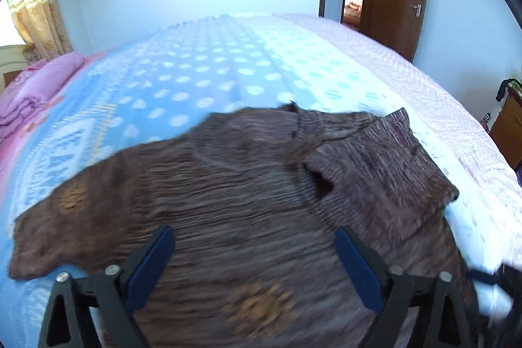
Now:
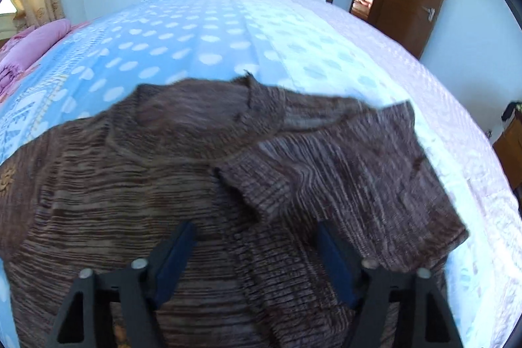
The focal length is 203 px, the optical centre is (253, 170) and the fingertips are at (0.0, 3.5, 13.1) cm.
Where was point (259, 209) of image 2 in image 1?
[331, 181]
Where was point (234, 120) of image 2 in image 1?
[291, 137]
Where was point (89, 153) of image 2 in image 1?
[179, 167]
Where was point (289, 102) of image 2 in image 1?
[324, 120]
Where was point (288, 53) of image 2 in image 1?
[310, 81]
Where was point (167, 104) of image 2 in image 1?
[243, 127]
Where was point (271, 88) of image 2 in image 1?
[311, 112]
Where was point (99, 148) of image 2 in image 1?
[189, 162]
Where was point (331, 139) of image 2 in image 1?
[356, 142]
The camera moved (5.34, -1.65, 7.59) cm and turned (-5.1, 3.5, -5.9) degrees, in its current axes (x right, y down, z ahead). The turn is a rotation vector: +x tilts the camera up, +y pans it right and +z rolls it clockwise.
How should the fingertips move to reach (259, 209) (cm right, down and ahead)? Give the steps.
Match in image 1: (331, 181)
Lens distortion: too large to triangulate
Estimated depth ~ 10.9 cm
Right of the camera = (x - centre x) * depth / focal length = (259 - 253) * 10.9 / 203 = 0.3 cm
Down from the camera = (y - centre y) * depth / focal length = (209 - 170) * 10.9 / 203 = 2.1 cm
From the fingertips = (right, down, depth) - fingertips = (0.3, 2.1, 10.9) - (0.0, 3.5, 13.1) = (0.3, -1.4, -2.2) cm
Would the fingertips close on that exact spot? no
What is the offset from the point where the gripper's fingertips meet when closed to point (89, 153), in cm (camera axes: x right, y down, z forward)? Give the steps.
Match in image 1: (179, 167)
Lens distortion: too large to triangulate
Estimated depth ~ 13.8 cm
Right of the camera ~ -14.7 cm
Down from the camera ~ -1.5 cm
From the fingertips = (right, down, depth) - fingertips = (-14.7, -1.5, 13.8) - (0.0, 3.5, 13.1) = (-14.7, -5.0, 0.7) cm
Would the fingertips close on that exact spot? no
